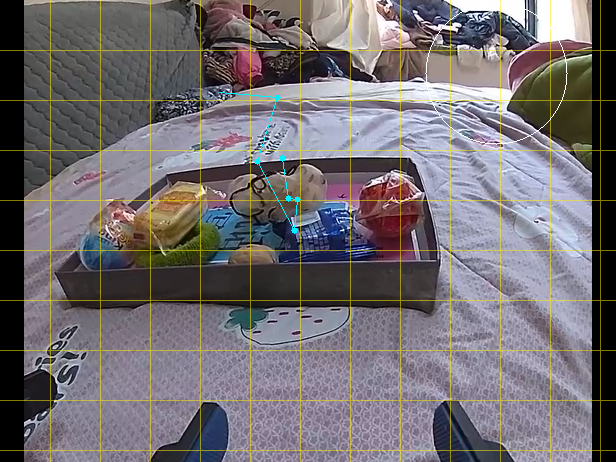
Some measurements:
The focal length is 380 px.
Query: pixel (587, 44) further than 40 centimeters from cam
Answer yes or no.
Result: Yes
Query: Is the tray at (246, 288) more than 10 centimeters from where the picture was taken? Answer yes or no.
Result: Yes
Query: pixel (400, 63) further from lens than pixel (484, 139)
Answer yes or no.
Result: Yes
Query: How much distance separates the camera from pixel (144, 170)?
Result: 58.9 centimeters
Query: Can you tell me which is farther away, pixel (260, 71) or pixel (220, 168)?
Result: Pixel (260, 71)
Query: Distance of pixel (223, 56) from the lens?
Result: 178.4 centimeters
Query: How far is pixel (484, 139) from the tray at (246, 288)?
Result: 51.2 centimeters
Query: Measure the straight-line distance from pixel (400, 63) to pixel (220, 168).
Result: 242.8 centimeters
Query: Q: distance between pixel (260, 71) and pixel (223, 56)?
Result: 22.4 centimeters
